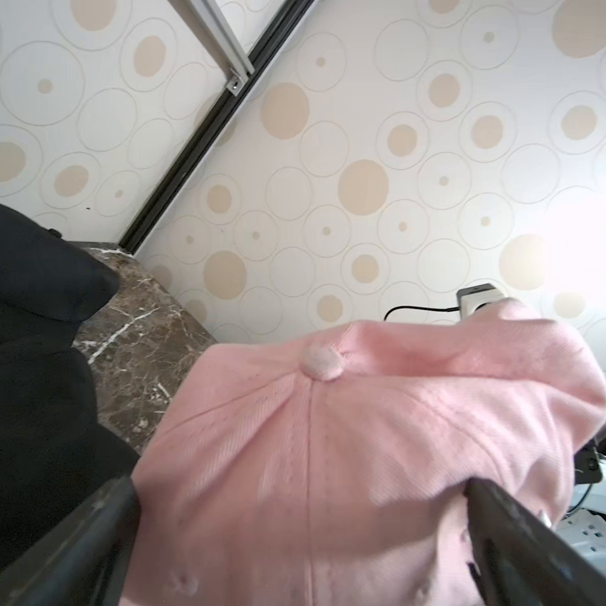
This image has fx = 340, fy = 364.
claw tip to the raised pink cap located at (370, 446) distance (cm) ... 2.5
